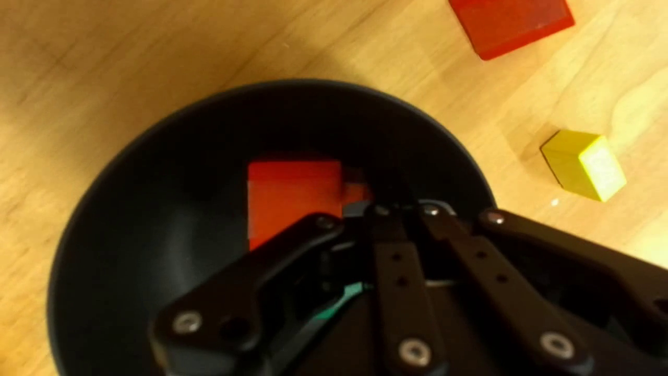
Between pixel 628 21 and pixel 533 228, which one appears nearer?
pixel 533 228

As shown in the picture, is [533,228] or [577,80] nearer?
[533,228]

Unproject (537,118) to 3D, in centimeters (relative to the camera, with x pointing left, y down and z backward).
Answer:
(-12.2, -4.3, -23.0)

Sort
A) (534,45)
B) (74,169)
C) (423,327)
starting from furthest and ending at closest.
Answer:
(534,45)
(74,169)
(423,327)

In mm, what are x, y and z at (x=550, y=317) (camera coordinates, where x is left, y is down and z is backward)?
(-42, 25, -75)

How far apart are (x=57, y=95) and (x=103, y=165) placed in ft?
0.119

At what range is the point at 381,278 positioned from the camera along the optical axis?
0.088 meters

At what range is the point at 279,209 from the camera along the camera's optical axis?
0.170 metres

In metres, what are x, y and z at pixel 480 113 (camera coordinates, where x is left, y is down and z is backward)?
(-0.085, -0.044, -0.220)

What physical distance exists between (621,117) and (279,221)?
228mm

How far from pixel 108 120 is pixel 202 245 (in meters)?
0.075

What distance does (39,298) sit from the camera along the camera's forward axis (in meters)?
0.190

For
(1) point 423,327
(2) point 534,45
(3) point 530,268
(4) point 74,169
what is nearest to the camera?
(1) point 423,327

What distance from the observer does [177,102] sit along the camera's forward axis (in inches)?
7.40

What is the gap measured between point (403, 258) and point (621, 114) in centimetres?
23.2

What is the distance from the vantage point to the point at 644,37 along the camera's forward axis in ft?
0.774

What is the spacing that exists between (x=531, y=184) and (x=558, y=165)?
1.9 cm

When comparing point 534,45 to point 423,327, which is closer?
point 423,327

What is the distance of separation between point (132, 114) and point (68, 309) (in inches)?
3.55

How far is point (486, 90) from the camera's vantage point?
0.218 m

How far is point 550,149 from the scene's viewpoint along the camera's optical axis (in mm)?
231

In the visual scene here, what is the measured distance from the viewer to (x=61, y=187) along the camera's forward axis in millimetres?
184

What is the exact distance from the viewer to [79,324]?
0.155m
